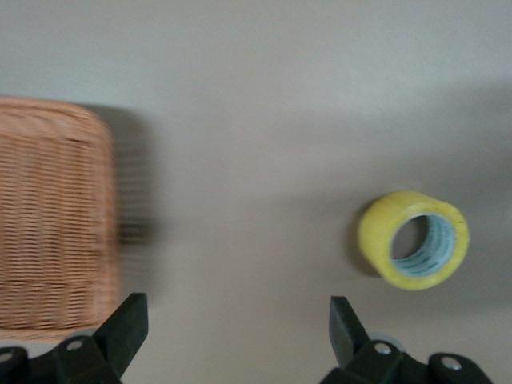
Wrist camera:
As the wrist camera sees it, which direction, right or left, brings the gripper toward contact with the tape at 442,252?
right

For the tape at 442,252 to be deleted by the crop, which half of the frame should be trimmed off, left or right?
right

